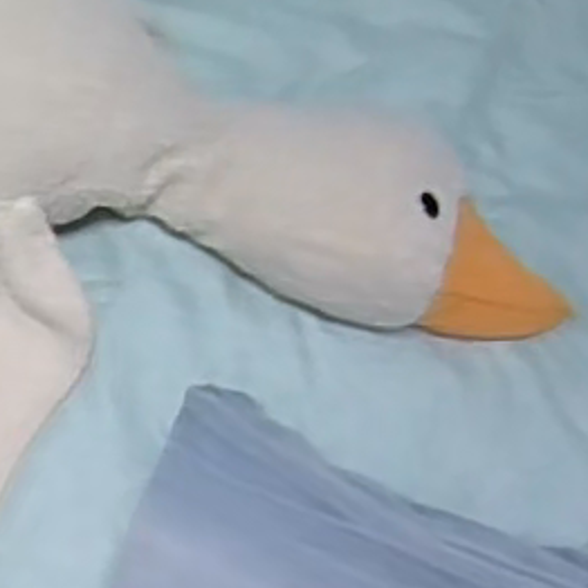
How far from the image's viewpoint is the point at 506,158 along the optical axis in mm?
1047

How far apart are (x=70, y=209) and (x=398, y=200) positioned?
0.220m

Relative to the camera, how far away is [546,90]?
1.067 meters

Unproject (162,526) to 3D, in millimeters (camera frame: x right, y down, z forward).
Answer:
(-83, 148, 812)

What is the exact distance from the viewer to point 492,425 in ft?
2.994

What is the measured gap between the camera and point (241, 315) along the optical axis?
902mm

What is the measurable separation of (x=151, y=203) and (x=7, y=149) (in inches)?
4.65

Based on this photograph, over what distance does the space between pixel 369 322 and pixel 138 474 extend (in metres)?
0.186

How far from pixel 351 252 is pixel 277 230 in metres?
0.051

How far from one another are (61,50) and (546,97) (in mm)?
445

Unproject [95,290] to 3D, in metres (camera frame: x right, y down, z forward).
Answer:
(-0.136, -0.002, 0.873)

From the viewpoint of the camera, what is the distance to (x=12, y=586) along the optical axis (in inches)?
31.99

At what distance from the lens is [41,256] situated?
0.830 m

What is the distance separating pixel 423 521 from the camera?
33.09 inches

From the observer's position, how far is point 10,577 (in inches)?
32.05

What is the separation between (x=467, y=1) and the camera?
3.456 ft

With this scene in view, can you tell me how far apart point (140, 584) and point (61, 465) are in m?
0.093

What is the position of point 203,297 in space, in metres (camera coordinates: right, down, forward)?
(-0.064, 0.002, 0.894)
